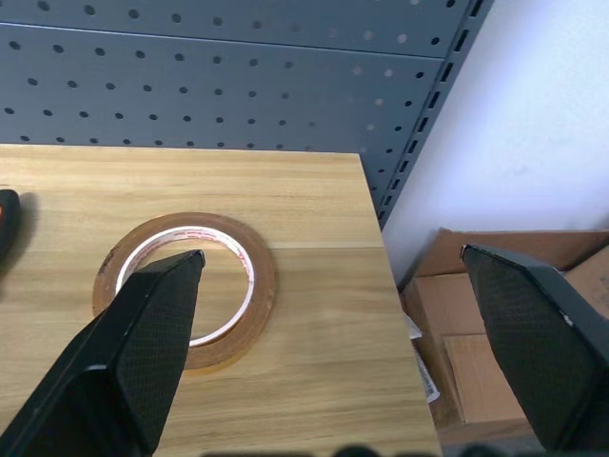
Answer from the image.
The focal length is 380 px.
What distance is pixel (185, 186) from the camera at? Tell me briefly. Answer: That's 29 centimetres.
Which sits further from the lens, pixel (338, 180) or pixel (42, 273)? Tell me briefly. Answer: Pixel (338, 180).
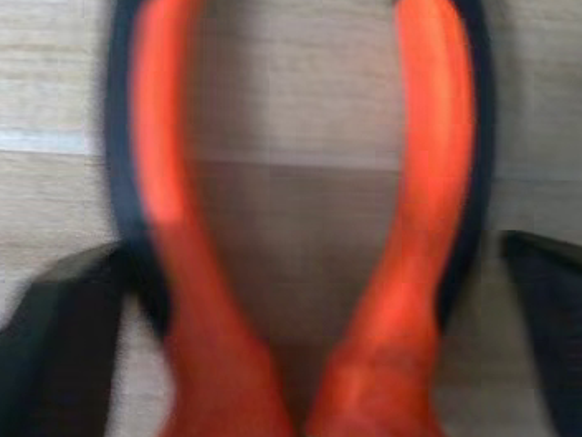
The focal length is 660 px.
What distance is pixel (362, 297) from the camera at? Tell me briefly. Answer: That's 11 centimetres.
